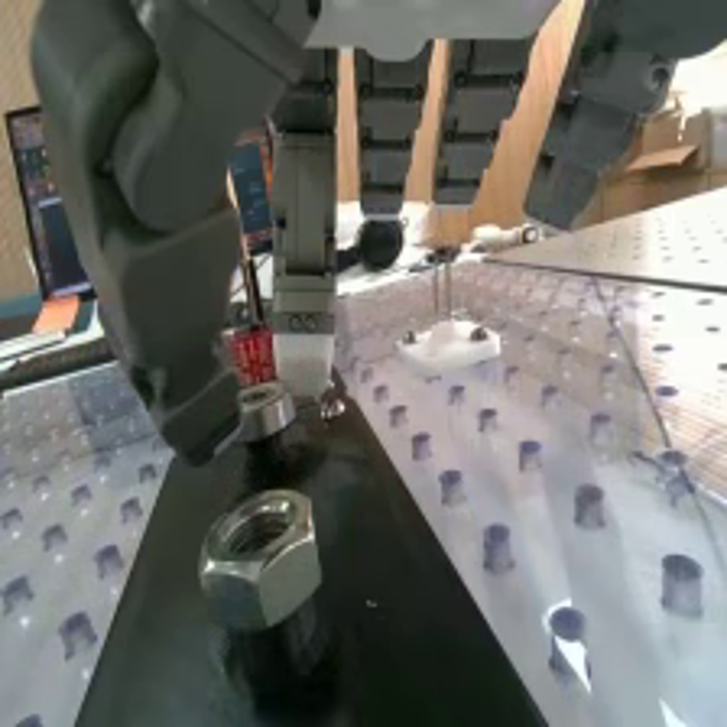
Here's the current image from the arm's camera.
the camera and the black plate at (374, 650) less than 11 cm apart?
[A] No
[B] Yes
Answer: [B]
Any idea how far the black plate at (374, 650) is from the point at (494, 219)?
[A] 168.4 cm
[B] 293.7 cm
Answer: [B]
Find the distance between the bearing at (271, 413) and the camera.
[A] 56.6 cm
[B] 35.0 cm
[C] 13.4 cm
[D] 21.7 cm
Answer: [C]
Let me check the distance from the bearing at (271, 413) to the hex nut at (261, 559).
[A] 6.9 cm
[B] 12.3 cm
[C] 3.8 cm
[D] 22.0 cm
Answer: [A]
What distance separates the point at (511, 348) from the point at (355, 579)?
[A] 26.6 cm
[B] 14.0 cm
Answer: [B]
